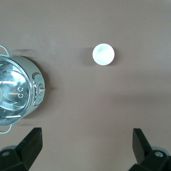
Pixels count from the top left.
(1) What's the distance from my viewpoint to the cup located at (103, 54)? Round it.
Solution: 57 centimeters.
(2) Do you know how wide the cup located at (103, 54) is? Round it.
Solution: 8 centimeters.
